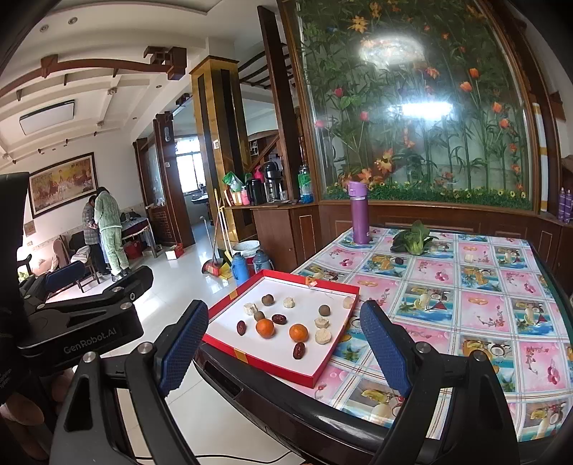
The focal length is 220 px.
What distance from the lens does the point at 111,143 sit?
135.03 inches

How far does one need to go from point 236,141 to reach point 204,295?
1.700m

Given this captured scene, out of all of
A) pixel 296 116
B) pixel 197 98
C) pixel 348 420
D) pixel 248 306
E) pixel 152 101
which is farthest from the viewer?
pixel 152 101

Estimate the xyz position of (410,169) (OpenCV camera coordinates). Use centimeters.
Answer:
(89.6, -51.6, 132.4)

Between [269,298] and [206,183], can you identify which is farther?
[206,183]

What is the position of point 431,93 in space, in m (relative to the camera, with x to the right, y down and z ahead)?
(1.003, -1.012, 0.991)

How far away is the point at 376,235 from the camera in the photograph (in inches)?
31.87

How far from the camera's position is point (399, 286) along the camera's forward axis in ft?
1.563

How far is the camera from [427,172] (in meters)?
1.254

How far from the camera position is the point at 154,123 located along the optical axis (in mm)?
3064

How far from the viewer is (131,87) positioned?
2.156 meters

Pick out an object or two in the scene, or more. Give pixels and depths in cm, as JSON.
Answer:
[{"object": "purple bottle", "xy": [360, 215], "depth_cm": 74.2}, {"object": "red tray", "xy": [271, 365], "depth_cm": 28.8}, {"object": "table", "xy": [465, 286], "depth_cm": 39.5}]

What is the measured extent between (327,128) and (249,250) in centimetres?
132.0

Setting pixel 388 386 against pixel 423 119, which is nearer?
pixel 388 386

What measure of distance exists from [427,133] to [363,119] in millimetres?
482

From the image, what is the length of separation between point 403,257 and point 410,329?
1.056 ft

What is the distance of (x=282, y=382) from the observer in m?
0.285

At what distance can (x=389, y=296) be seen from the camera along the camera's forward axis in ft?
1.484
